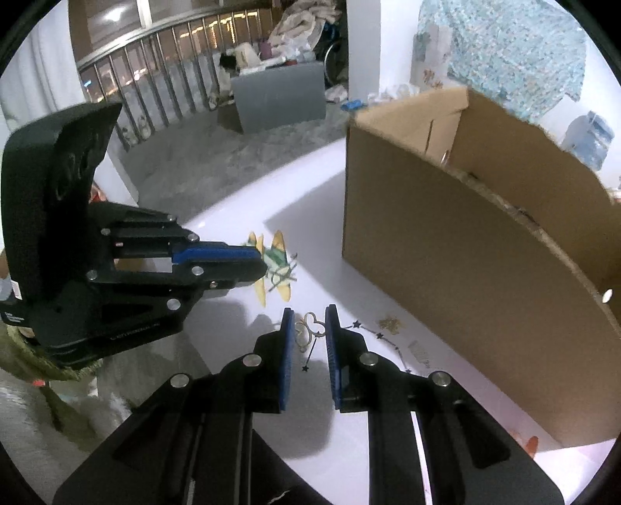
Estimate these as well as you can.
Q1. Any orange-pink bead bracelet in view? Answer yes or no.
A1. no

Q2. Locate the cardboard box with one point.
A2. (466, 264)

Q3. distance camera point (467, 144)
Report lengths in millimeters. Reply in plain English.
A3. Roughly 218 mm from the viewpoint.

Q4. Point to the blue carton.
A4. This photo doesn't show any blue carton.

